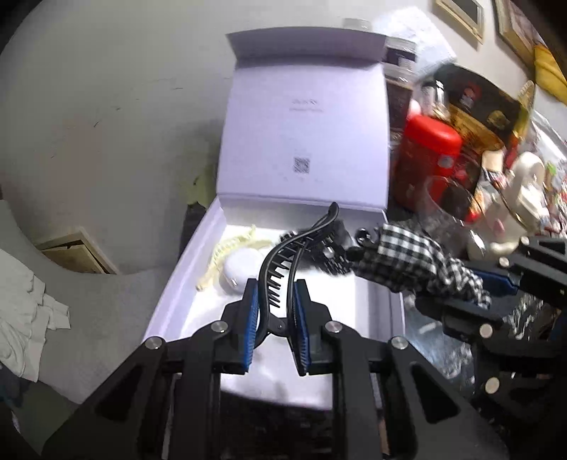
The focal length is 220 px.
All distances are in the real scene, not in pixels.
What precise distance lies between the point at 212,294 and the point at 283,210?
5.55 inches

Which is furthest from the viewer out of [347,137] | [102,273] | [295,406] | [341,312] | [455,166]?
[102,273]

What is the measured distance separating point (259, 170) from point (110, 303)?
0.65 m

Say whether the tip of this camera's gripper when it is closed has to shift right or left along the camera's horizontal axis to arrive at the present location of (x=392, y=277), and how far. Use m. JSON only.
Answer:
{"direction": "right", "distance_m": 0.063}

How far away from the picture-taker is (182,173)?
0.46 meters

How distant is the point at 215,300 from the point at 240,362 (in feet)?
0.63

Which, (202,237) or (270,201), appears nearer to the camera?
(202,237)

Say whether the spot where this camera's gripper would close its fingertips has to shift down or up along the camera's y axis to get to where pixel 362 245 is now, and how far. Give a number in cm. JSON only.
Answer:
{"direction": "up", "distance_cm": 2.5}

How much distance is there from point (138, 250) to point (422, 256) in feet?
2.42

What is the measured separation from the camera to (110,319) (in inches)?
18.63

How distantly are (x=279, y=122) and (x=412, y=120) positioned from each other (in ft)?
0.70

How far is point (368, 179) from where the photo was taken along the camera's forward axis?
253 millimetres

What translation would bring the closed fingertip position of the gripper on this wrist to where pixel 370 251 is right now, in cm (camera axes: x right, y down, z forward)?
(4.8, -2.2, -2.8)

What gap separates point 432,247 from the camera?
90 mm

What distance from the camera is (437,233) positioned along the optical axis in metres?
0.19

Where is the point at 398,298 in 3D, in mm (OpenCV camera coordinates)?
(115, 67, 173)

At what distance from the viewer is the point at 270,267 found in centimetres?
12.7

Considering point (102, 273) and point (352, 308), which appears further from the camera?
point (102, 273)

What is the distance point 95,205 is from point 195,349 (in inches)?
24.89

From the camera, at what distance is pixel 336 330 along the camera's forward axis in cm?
7.5

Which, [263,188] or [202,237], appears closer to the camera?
[202,237]

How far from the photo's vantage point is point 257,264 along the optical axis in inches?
9.31

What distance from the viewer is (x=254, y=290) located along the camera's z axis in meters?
0.11

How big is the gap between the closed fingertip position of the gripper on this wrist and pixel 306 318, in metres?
0.05

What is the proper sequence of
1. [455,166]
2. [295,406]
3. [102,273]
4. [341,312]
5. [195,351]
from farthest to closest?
1. [102,273]
2. [455,166]
3. [341,312]
4. [295,406]
5. [195,351]

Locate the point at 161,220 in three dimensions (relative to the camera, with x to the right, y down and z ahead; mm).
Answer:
(-318, -18, 539)

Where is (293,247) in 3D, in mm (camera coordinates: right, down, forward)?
(11, 13, 142)
